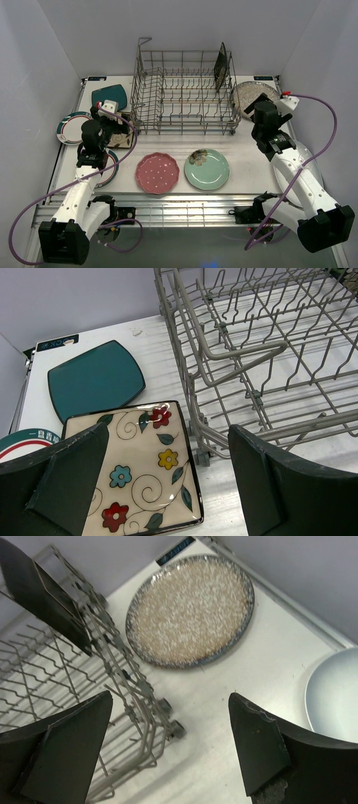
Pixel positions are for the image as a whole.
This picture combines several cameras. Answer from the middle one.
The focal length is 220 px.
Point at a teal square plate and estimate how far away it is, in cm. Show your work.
Position in the image: (95, 380)
Opposite edges: (52, 402), (137, 364)
Size in the image = √((137 − 52)² + (402 − 364)²) = 93 px
Real size ≈ 18.5 cm
Distance = focal length × real size / size in the image = 220 × 18.5 / 93 = 43.8 cm
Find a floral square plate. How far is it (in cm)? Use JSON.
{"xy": [140, 474], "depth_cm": 34.3}
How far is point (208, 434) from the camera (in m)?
0.238
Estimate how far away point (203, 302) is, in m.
0.536
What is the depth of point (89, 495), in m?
0.120
